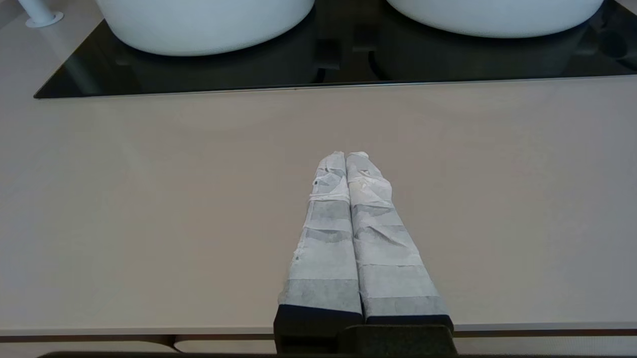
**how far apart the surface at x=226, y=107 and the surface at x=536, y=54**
39.3 centimetres.

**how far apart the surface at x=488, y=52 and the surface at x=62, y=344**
52.3 centimetres.

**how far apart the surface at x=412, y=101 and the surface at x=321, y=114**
10.3 centimetres.

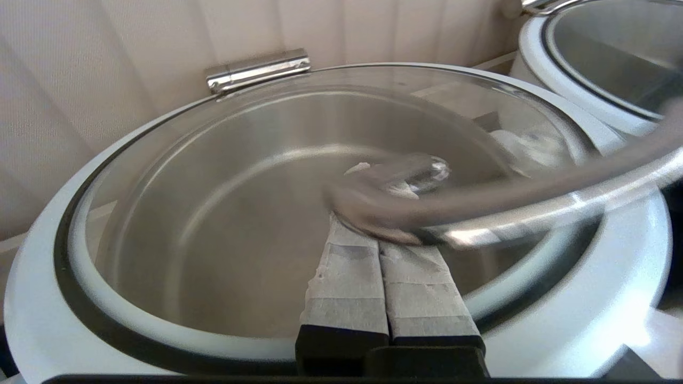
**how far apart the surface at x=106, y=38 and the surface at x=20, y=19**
5.6 centimetres.

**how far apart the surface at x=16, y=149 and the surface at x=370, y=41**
39.4 centimetres.

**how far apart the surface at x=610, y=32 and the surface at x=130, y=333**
63.5 centimetres.

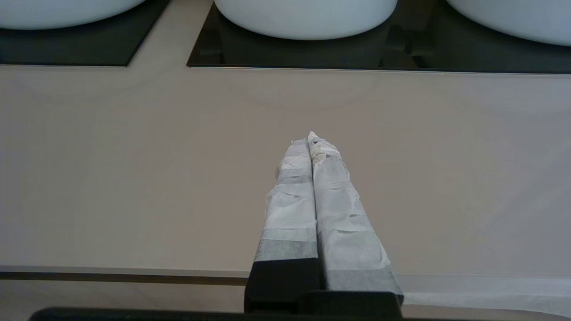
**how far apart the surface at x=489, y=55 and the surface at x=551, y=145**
15.2 centimetres.

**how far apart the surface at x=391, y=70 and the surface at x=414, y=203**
18.7 centimetres.

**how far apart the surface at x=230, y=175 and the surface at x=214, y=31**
26.0 centimetres.

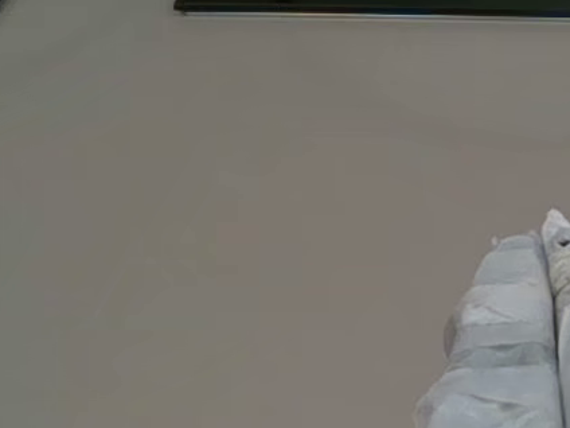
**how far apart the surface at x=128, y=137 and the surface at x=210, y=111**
3.1 centimetres.

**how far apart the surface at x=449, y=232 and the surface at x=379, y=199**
2.8 centimetres.

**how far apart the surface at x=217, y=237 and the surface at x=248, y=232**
1.0 centimetres.

